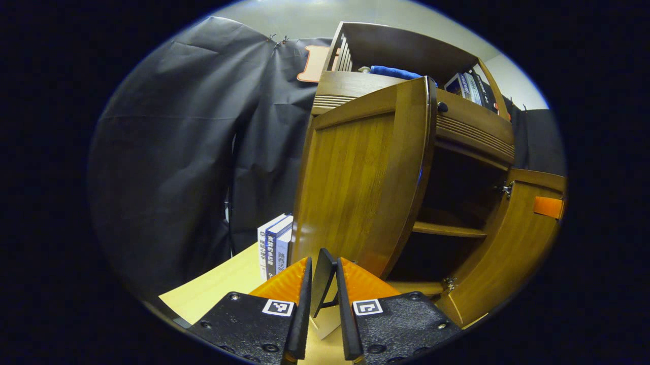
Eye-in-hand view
The estimated depth of point [236, 111] from the camera is 20.5 inches.
In camera coordinates, point [460, 182] has a depth of 18.3 inches.
Point [438, 126] is at a depth of 9.9 inches.
Point [392, 107] is at a depth of 5.1 inches.
From the viewpoint of this photo, point [203, 157] is 18.2 inches away.
The image puts point [271, 145] at a depth of 26.4 inches.
The estimated depth of point [391, 129] from the camera is 5.5 inches.
